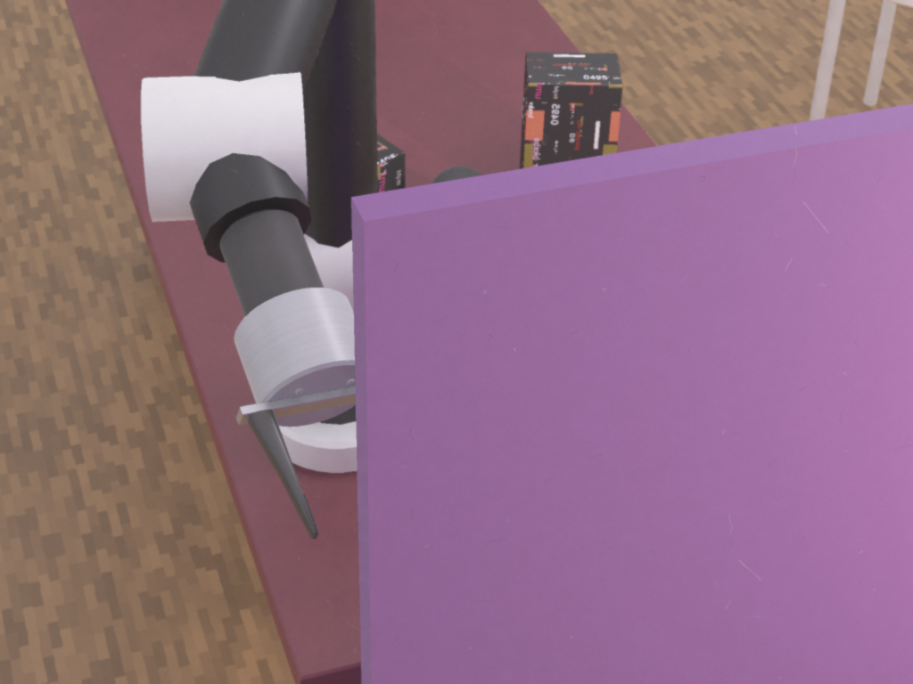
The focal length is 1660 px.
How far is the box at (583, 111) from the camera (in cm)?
164.3
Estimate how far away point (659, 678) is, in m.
0.988
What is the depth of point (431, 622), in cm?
89.0
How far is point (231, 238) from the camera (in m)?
1.055
